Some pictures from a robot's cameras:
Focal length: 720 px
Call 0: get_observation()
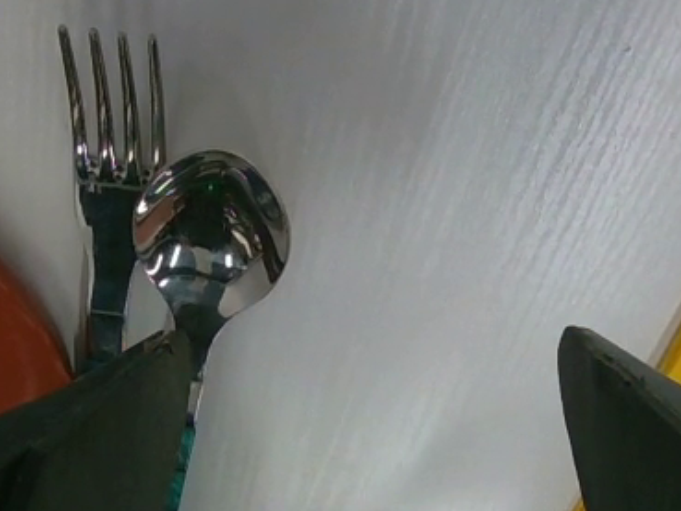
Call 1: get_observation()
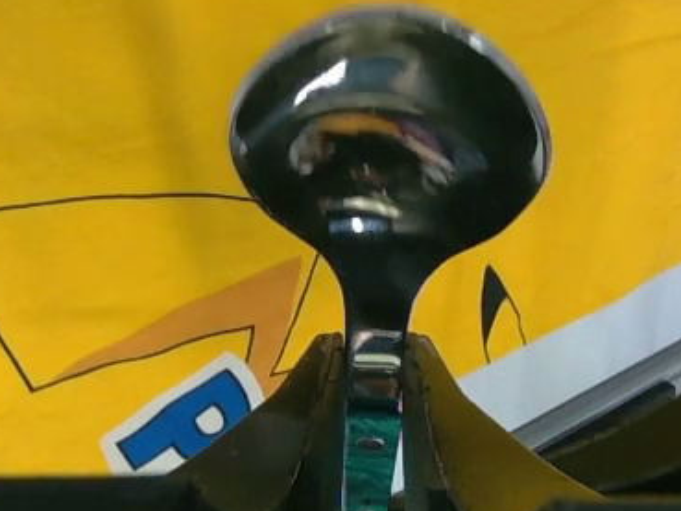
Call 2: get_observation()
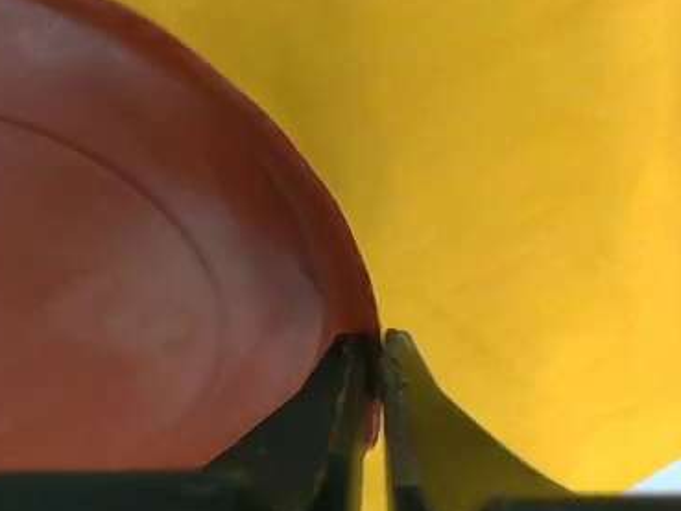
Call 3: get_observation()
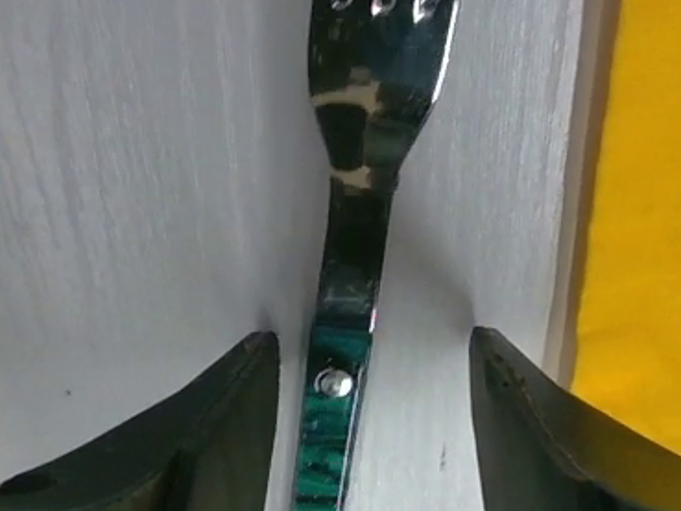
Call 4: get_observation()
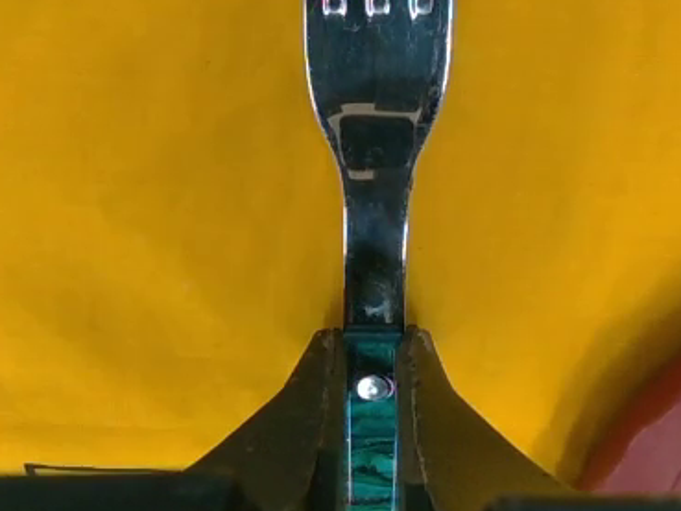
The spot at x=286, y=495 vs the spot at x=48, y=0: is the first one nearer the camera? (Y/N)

Y

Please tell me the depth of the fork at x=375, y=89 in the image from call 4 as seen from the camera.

116 millimetres

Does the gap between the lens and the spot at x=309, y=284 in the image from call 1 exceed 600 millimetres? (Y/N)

N

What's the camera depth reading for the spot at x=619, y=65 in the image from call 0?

183 millimetres

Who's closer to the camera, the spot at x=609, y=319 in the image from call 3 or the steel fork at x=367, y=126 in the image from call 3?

the steel fork at x=367, y=126 in the image from call 3

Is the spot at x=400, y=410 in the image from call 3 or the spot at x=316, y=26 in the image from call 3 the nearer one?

the spot at x=316, y=26 in the image from call 3

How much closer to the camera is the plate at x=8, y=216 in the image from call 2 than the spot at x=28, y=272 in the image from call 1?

141 millimetres

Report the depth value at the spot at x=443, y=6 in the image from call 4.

112 millimetres

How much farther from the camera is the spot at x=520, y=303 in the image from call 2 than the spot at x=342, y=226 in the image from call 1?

90 millimetres

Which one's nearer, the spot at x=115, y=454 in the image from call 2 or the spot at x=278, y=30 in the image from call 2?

the spot at x=278, y=30 in the image from call 2

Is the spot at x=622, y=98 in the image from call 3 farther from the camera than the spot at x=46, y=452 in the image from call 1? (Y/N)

N

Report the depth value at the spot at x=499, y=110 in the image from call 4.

128 millimetres

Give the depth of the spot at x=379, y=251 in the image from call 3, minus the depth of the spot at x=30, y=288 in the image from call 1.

-160 millimetres

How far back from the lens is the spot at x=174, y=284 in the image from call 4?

141 millimetres

